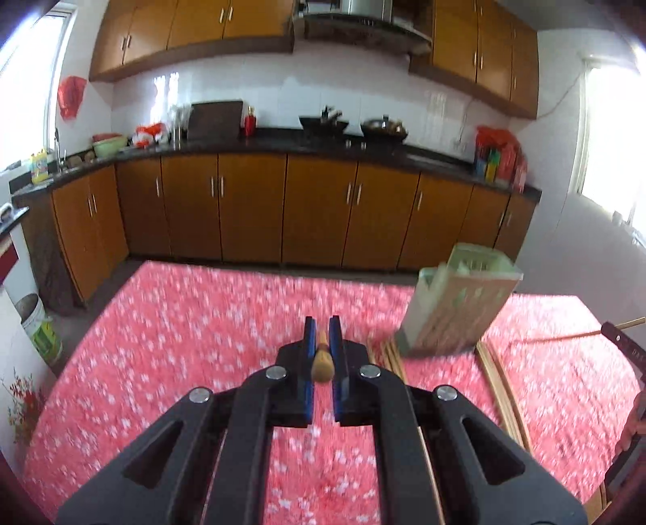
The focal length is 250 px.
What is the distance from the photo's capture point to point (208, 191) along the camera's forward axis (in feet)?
4.183

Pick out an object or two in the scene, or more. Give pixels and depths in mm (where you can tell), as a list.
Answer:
- pale perforated utensil holder (460, 307): 258 mm
- wooden chopstick (322, 362)
- red floral cloth (181, 334): 286 mm

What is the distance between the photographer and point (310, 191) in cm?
133.5

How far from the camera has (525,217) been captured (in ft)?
4.839

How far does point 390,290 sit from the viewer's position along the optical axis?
43.3 centimetres

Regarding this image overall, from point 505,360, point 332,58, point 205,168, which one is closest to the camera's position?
point 505,360

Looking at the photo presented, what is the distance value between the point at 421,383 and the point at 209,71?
85.60 inches

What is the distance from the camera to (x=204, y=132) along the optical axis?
4.951 feet

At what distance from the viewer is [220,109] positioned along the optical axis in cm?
145.3

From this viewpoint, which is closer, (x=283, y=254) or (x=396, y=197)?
(x=396, y=197)

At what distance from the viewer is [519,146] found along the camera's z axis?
4.777 ft

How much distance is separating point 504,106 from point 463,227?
123.3 cm

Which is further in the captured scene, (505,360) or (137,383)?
(505,360)

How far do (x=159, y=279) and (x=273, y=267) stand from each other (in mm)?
1218

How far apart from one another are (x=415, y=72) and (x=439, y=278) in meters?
1.945

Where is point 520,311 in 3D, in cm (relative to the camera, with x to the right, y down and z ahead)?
(44.8, 10.7, 42.0)

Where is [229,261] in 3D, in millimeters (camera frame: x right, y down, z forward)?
(-597, -18, 1537)

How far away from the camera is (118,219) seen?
1.242 metres
